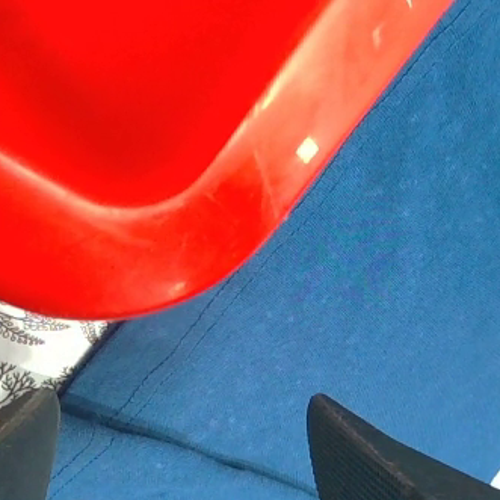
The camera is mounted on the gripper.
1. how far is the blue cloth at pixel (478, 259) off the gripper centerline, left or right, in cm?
The left/right displacement of the blue cloth at pixel (478, 259) relative to the tool tip is 11 cm to the right.
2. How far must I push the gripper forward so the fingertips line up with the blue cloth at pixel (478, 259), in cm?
The remaining forward travel before the fingers are even with the blue cloth at pixel (478, 259) is 7 cm.
